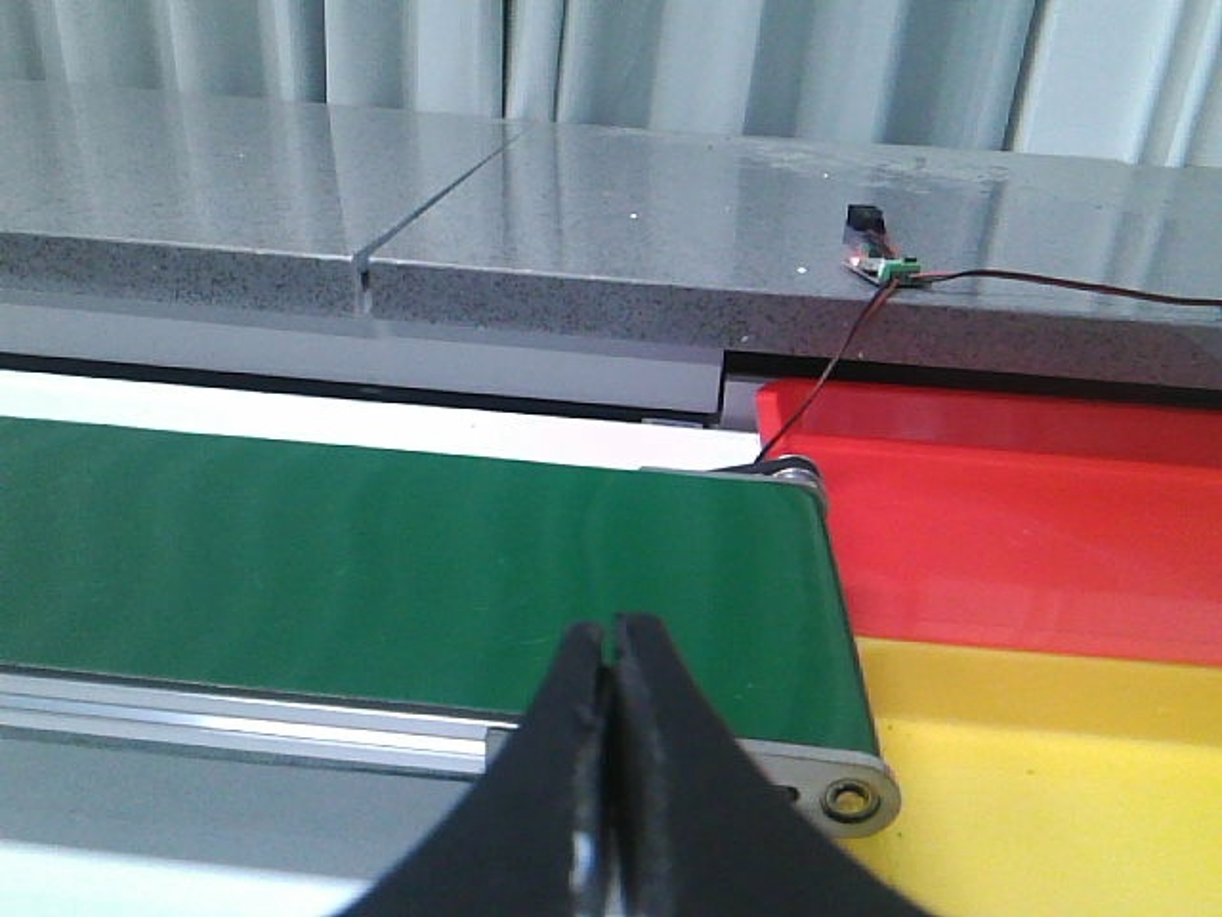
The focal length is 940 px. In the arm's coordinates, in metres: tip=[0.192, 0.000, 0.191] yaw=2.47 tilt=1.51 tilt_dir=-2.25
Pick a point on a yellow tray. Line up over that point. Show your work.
Yellow tray: pixel (1058, 774)
Where the gripper would land: below the image
Gap right in the image: about 0.166 m
Gap up in the image: about 0.173 m
Image right, in the arm's axes = (cos(yaw), sin(yaw)) = (cos(2.47), sin(2.47)) = (-0.783, 0.622)
Image up, in the arm's axes = (-sin(yaw), cos(yaw)) = (-0.622, -0.783)
Move = gap right * image right + gap up * image up = 0.166 * (-0.783, 0.622) + 0.173 * (-0.622, -0.783) = (-0.238, -0.032) m
New position = tip + move = (0.192, 0.000) + (-0.238, -0.032) = (-0.046, -0.032) m
Distance to move = sqrt((-0.238)^2 + (-0.032)^2) = 0.240 m
Lined up before moving (within 0.02 m)? 0.240 >= 0.02, so no
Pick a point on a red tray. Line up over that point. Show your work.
Red tray: pixel (999, 520)
Where the gripper would land: below the image
Gap right in the image: about 0.214 m
Gap up in the image: about 0.356 m
Image right, in the arm's axes = (cos(yaw), sin(yaw)) = (cos(2.47), sin(2.47)) = (-0.783, 0.622)
Image up, in the arm's axes = (-sin(yaw), cos(yaw)) = (-0.622, -0.783)
Move = gap right * image right + gap up * image up = 0.214 * (-0.783, 0.622) + 0.356 * (-0.622, -0.783) = (-0.389, -0.146) m
New position = tip + move = (0.192, 0.000) + (-0.389, -0.146) = (-0.197, -0.146) m
Distance to move = sqrt((-0.389)^2 + (-0.146)^2) = 0.415 m
Lined up before moving (within 0.02 m)? 0.415 >= 0.02, so no
